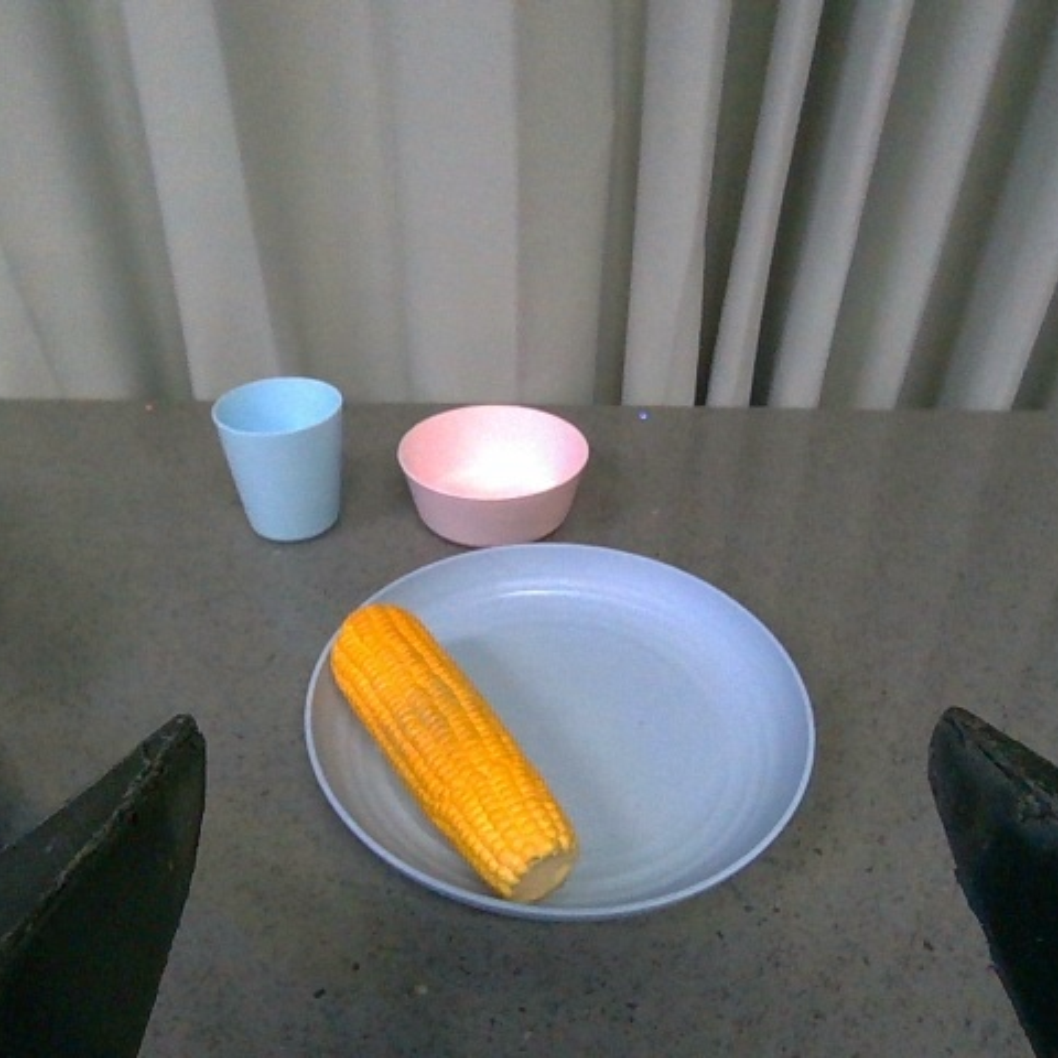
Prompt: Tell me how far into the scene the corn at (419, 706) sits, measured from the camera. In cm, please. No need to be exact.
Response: About 36 cm.

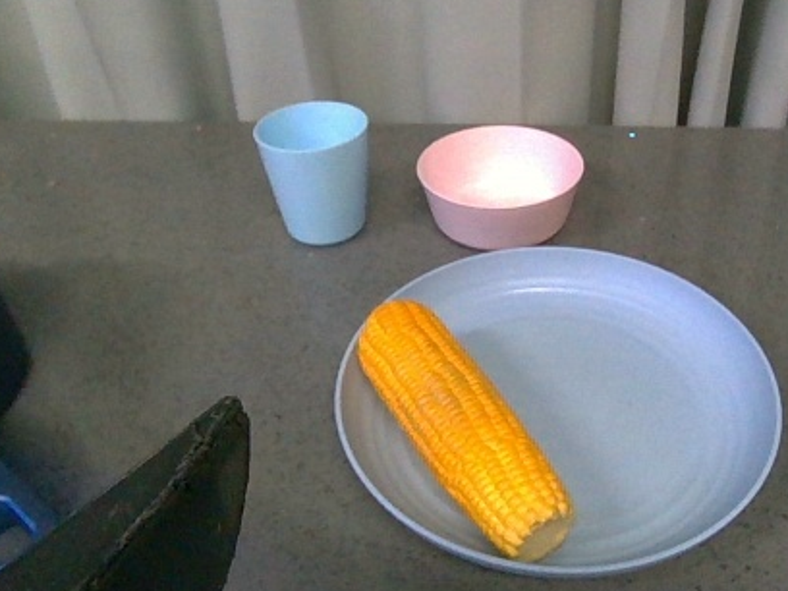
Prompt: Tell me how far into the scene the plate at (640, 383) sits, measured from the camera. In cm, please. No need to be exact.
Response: About 43 cm.

